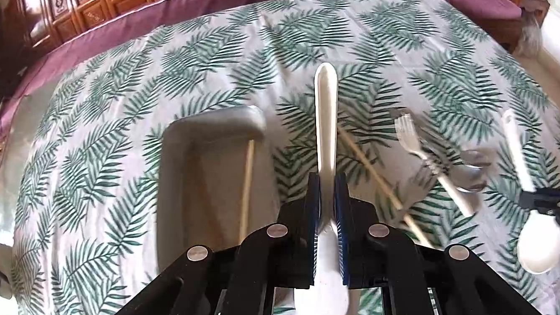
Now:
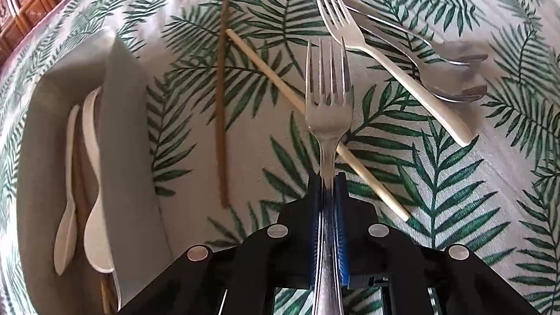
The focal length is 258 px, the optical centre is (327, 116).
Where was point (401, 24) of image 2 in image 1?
[442, 135]
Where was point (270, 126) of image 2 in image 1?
[364, 195]
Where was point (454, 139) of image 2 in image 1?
[462, 213]
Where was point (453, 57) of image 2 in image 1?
[470, 162]
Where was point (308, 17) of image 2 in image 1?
[385, 124]
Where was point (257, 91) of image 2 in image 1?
[357, 173]
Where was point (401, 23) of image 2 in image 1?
[442, 134]
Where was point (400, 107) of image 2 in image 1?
[436, 191]
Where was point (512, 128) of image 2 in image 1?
[499, 208]
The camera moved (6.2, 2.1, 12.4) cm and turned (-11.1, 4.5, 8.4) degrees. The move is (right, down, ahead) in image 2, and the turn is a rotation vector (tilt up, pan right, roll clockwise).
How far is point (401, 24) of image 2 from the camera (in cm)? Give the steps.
Same point in image 1: (442, 135)
Lens distortion: too large to triangulate
Depth ≈ 20.6 cm
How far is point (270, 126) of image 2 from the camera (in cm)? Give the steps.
Same point in image 1: (364, 195)
Lens distortion: small
Without the rotation = (364, 195) rotated by (11.1, -4.5, -8.4) degrees = (350, 138)
Disparity in x = 350 - 270 = 80 px
Pixels from centre = 350 - 327 = 23 px
Depth = (focal length * move right - pixels from centre * move ahead) / disparity = (258 * 6.2 - 23 * 12.4) / 80 = (1599.6 - 285.2) / 80 = 1314.4 / 80 = 16.4 cm
